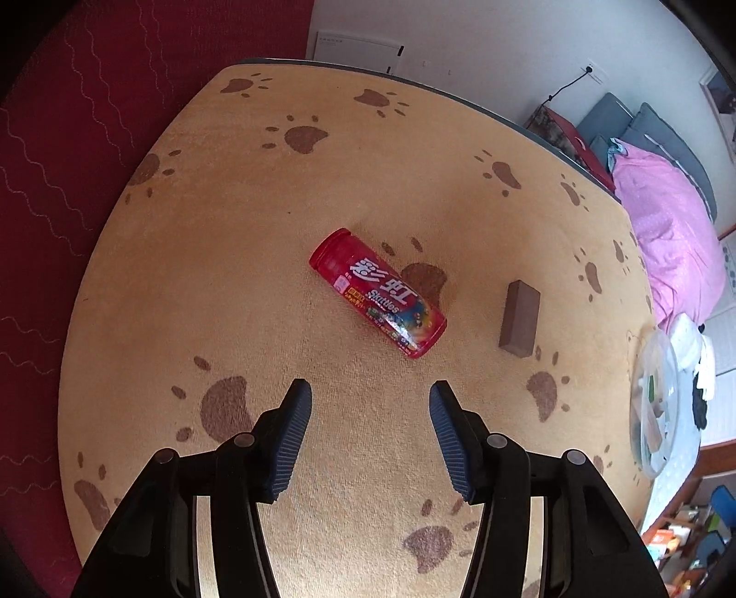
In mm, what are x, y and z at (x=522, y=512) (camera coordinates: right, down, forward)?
(36, 46, 46)

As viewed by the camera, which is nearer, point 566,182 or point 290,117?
point 290,117

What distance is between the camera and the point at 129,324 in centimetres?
14.5

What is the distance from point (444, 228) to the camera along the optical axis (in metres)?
0.222

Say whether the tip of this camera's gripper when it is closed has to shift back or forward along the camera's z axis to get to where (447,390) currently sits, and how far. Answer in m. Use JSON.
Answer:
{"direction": "back", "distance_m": 0.023}

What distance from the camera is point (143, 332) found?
146 mm

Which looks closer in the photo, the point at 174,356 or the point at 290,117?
the point at 174,356

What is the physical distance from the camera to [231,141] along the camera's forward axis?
0.668 ft

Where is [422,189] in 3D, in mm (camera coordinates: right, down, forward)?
(47, -108, 230)

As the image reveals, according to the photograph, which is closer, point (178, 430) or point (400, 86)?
point (178, 430)

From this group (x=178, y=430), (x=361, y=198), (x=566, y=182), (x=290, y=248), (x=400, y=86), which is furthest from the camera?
(x=566, y=182)

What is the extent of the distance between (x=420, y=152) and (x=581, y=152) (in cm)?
125.3

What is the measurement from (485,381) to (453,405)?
11.2 centimetres

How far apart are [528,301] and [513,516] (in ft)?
0.645

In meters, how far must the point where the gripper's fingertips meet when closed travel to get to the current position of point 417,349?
0.047

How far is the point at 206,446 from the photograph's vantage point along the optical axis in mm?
139

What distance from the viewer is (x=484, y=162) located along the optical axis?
0.266m

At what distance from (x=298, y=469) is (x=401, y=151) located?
0.274 metres

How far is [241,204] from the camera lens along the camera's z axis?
188mm

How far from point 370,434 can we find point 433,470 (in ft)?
0.172

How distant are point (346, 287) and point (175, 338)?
4.60 inches

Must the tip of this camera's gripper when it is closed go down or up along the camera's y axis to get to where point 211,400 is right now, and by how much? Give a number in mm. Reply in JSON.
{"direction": "down", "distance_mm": 19}

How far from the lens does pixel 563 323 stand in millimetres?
230

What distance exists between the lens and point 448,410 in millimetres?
95

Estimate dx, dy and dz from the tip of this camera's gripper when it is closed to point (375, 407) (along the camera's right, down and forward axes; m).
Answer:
(0.004, 0.025, 0.040)

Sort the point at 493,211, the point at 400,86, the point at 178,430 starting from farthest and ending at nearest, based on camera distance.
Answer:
1. the point at 400,86
2. the point at 493,211
3. the point at 178,430

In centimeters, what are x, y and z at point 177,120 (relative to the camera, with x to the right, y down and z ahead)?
(-20.7, -20.8, 20.1)
